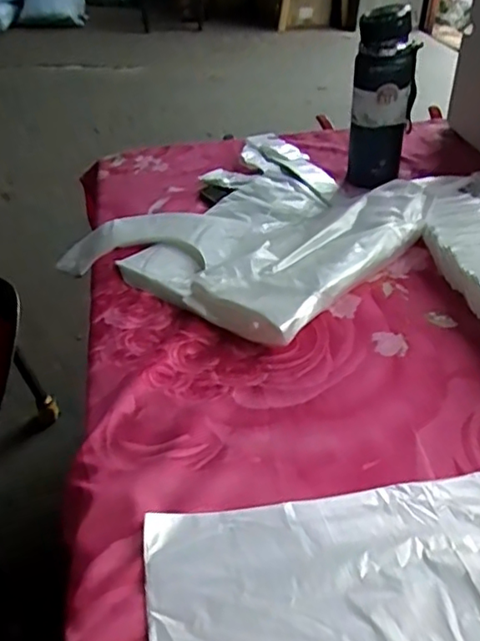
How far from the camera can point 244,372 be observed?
1.976 ft

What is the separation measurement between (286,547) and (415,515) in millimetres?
104

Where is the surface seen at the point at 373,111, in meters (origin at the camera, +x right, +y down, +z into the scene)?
(0.181, -0.283, 0.814)

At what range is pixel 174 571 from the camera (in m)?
0.43

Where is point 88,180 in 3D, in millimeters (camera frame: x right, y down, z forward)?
(-268, -247, 1050)

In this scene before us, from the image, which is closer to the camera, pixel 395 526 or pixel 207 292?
pixel 395 526

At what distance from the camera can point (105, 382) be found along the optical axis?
611 mm

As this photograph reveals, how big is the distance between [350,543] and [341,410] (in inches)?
5.61

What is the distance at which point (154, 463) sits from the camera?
1.677 feet

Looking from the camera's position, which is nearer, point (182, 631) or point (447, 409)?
point (182, 631)

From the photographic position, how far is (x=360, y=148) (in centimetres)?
85.9

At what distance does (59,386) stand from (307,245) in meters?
1.26

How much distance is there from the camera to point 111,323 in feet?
2.23

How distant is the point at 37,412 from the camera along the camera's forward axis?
1353mm

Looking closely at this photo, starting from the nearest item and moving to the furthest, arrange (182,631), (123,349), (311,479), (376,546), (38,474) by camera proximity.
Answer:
(182,631) → (376,546) → (311,479) → (123,349) → (38,474)

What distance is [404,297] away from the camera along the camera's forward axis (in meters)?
0.69

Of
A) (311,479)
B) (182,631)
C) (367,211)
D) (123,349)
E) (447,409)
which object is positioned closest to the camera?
(182,631)

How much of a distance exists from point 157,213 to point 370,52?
1.164ft

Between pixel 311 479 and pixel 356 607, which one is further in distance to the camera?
pixel 311 479

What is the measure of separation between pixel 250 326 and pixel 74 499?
24.1 centimetres

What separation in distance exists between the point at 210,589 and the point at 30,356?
1.44 meters

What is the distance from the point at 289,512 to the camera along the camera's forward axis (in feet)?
1.53

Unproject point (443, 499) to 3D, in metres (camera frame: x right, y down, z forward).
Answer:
(0.162, 0.142, 0.472)
